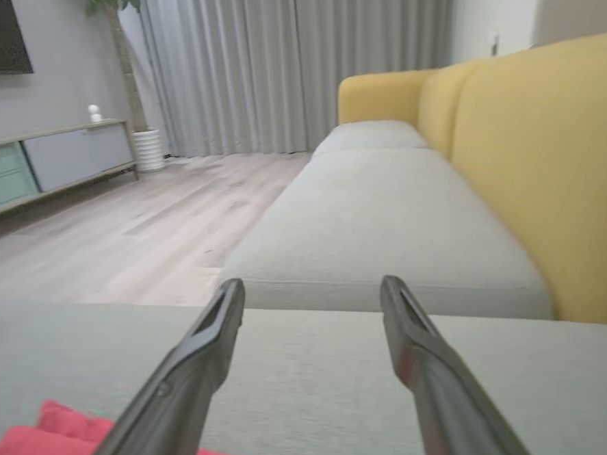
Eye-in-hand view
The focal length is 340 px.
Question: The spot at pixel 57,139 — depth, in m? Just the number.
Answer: 2.210

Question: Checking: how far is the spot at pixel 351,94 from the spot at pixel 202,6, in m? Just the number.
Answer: 1.901

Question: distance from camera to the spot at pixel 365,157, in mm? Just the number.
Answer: 1249

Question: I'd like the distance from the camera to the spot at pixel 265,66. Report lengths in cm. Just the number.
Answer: 346.3

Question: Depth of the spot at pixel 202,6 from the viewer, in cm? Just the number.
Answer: 339.8

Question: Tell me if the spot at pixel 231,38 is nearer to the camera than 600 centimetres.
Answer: yep

